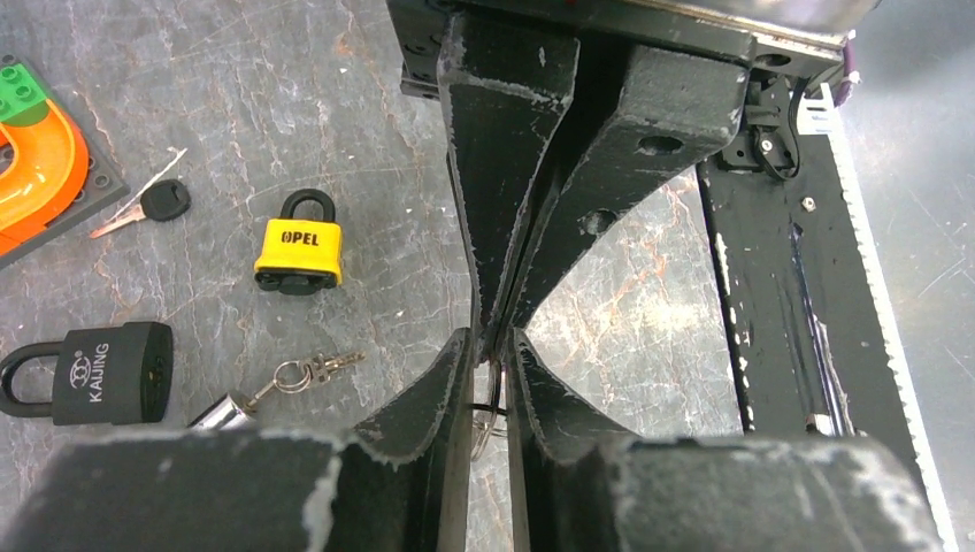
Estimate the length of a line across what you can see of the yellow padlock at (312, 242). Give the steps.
Physical size ≈ 4.5 cm
Edge pixels: (263, 242), (340, 242)
Size in pixels = 340 - 263 = 77 px
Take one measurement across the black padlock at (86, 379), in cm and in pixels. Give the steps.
Physical size ≈ 5.2 cm
Edge pixels: (86, 329), (86, 423)
Size in pixels = 423 - 329 = 94 px
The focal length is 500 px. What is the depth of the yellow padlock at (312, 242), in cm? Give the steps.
Depth = focal length · physical size / size in pixels = 500 · 4.5 / 77 = 29.2 cm
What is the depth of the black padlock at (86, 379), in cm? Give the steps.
Depth = focal length · physical size / size in pixels = 500 · 5.2 / 94 = 27.7 cm
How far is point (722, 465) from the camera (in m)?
0.032
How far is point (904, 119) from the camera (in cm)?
41.4
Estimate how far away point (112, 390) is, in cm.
26.7
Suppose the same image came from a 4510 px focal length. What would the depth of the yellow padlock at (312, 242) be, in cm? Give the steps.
Depth = focal length · physical size / size in pixels = 4510 · 4.5 / 77 = 263.6 cm
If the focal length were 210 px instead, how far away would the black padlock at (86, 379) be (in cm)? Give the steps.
Depth = focal length · physical size / size in pixels = 210 · 5.2 / 94 = 11.6 cm
